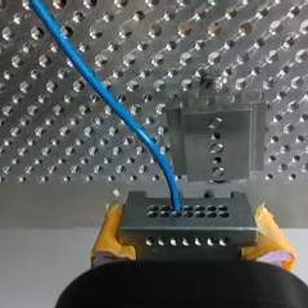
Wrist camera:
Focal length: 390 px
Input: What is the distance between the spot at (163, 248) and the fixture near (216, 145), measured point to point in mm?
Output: The fixture near (216, 145) lies at a distance from the spot at (163, 248) of about 68 millimetres.
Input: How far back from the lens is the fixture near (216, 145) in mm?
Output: The camera is separated from the fixture near (216, 145) by 180 millimetres.
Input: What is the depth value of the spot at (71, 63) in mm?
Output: The z-distance from the camera to the spot at (71, 63) is 286 millimetres.
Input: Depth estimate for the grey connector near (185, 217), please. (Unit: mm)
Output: Looking through the camera, the grey connector near (185, 217) is about 129 millimetres away.
